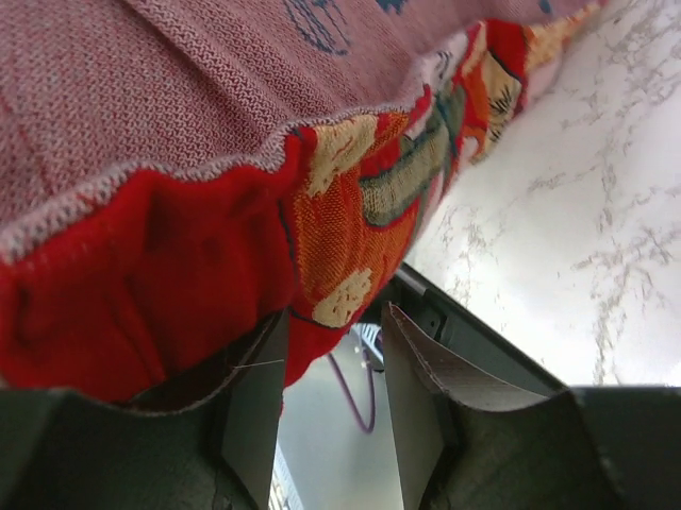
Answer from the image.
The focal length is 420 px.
<question>Is the spot at pixel column 564, row 338 at less than 15 cm from the camera? (Y/N)</question>
<answer>N.</answer>
<question>What's the depth of the spot at pixel column 616, row 191 in this frame, in centimetres? Use a full sentence.</question>
<answer>Measured from the camera, the spot at pixel column 616, row 191 is 33.4 cm away.</answer>
<question>The spot at pixel column 616, row 191 from the spot at pixel column 401, row 306, distance, in centimetres? Use a full sentence.</question>
<answer>The distance of the spot at pixel column 616, row 191 from the spot at pixel column 401, row 306 is about 27.9 cm.</answer>
<question>The spot at pixel column 564, row 338 and the spot at pixel column 524, row 277: distance, in centimetres? Use a full sentence.</question>
<answer>The spot at pixel column 564, row 338 and the spot at pixel column 524, row 277 are 6.8 cm apart.</answer>
<question>i need the depth for the spot at pixel column 475, row 206
Give it in centimetres. Use a full sentence.</question>
<answer>The range from the camera to the spot at pixel column 475, row 206 is 46.8 cm.</answer>
